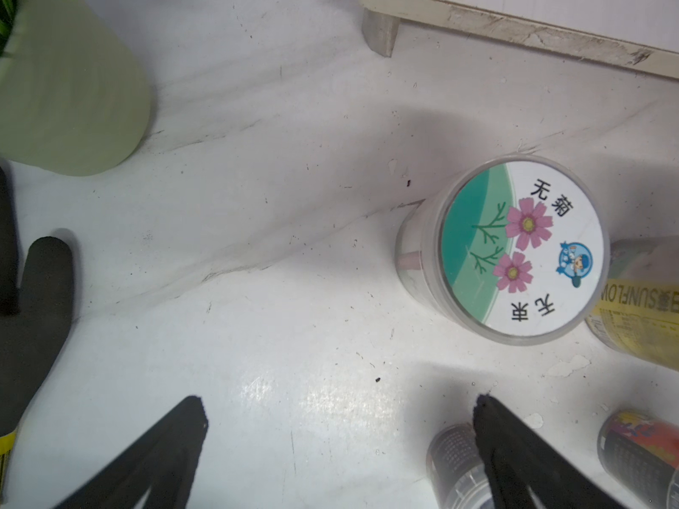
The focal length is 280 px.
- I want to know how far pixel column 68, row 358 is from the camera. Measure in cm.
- 21.1cm
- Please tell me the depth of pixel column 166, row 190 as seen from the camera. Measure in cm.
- 21.3cm
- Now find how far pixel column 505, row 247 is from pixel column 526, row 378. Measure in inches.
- 5.6in
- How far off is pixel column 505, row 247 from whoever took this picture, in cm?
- 12.9cm
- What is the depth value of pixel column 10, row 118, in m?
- 0.136m
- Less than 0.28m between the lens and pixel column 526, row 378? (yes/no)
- yes
